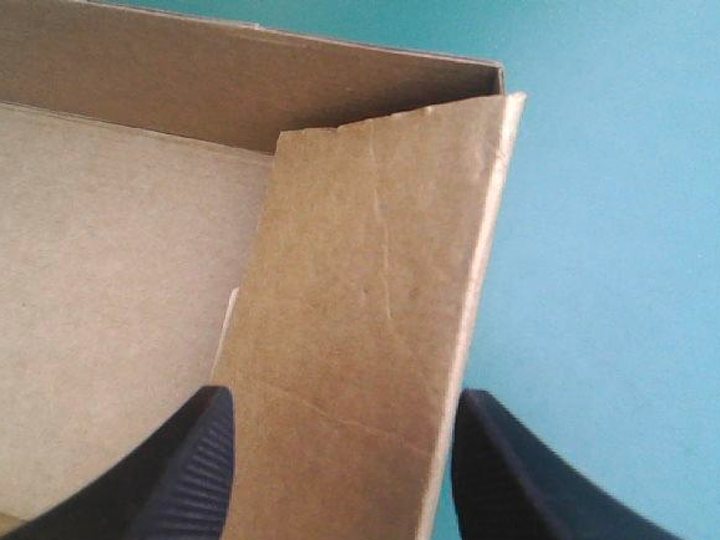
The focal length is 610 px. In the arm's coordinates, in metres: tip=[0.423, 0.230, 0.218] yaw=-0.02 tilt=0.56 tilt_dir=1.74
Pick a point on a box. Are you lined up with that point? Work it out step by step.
Box: pixel (142, 162)
Going straight down, the gripper lands at: (374, 409)
Error right in the image ≈ -0.104 m
Error up in the image ≈ 0.105 m
Image right, in the arm's axes = (cos(yaw), sin(yaw)) = (cos(-0.02), sin(-0.02)) = (1.000, -0.020)
Image up, in the arm's axes = (-sin(yaw), cos(yaw)) = (0.020, 1.000)
Move = error right × image right + error up × image up = -0.104 × (1.000, -0.020) + 0.105 × (0.020, 1.000) = (-0.102, 0.107) m
New position = tip + move = (0.423, 0.230) + (-0.102, 0.107) = (0.321, 0.337) m
Distance to move = √((-0.102)² + 0.107²) = 0.148 m
Lined up (within 0.02 m)? 0.148 ≥ 0.02, so no
